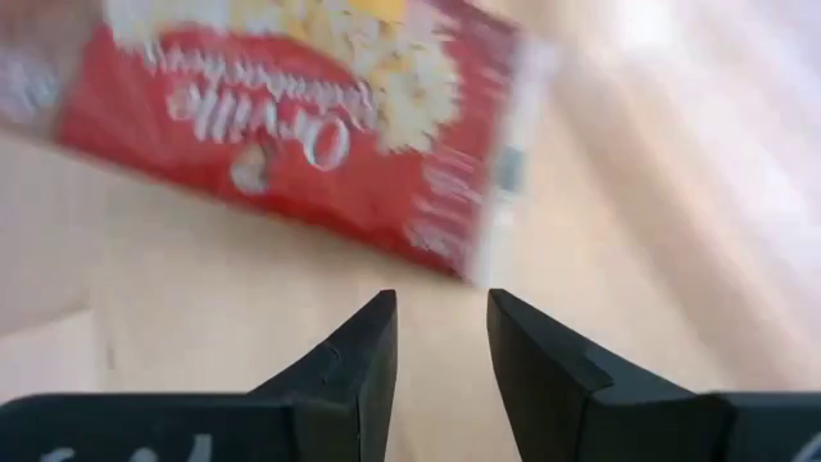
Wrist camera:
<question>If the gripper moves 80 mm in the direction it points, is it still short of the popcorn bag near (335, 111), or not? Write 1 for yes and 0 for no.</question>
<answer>0</answer>
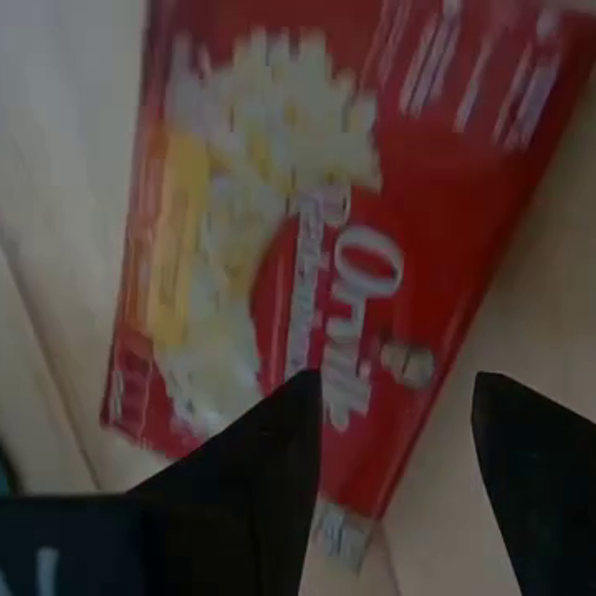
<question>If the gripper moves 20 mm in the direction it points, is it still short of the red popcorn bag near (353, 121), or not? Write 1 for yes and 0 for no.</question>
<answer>0</answer>
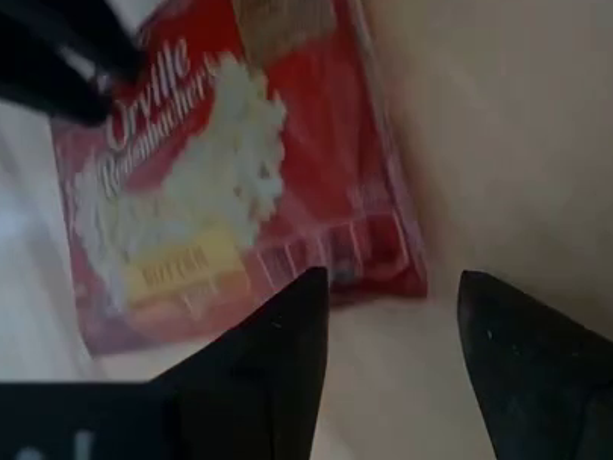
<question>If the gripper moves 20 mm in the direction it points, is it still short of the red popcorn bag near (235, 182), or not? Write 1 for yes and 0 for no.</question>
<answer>1</answer>
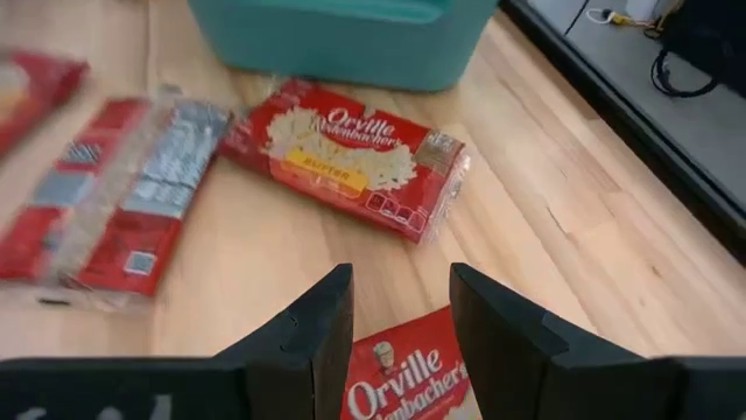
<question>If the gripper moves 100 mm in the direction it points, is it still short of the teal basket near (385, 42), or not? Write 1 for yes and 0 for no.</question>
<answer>1</answer>
